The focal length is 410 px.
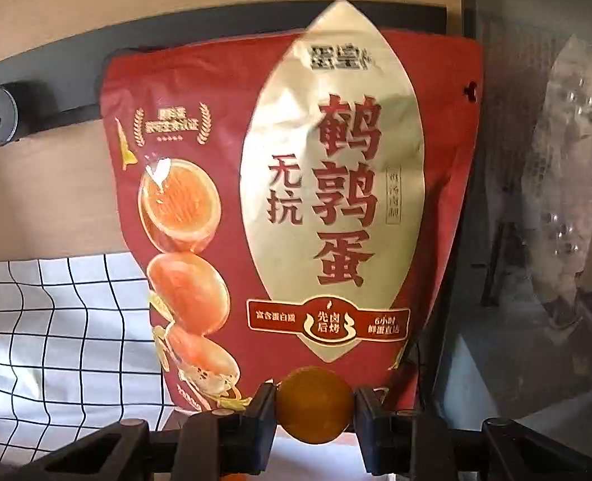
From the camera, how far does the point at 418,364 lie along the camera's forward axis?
32.6cm

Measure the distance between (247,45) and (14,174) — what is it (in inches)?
11.78

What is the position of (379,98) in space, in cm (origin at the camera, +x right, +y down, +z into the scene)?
(5.0, -8.8, 24.3)

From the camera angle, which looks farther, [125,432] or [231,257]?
[231,257]

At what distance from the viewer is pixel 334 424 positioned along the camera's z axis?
11.4cm

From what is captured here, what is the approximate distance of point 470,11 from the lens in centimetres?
28.5

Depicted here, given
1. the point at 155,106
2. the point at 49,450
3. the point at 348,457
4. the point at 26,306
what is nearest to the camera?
the point at 155,106

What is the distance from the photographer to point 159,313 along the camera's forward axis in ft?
1.193

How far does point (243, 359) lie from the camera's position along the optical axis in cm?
32.1

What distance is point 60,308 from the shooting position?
0.437 meters

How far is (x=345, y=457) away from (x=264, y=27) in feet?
1.179

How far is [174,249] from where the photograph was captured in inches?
12.08

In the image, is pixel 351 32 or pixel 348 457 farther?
pixel 348 457

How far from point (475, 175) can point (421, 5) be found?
0.492ft

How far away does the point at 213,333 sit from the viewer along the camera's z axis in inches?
12.62

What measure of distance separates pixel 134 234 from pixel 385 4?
0.914 ft

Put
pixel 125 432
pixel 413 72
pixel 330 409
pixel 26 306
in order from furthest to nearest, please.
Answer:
pixel 26 306, pixel 413 72, pixel 330 409, pixel 125 432

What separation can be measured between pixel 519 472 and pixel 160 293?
32.2 centimetres

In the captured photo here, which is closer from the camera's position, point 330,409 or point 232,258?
point 330,409

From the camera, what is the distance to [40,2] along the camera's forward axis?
11.59 inches

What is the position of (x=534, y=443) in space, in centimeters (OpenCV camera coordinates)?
(5.0, 4.1, 6.9)

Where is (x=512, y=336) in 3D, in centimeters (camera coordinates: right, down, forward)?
(18.2, 7.6, 31.2)

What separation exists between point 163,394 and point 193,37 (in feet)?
1.177
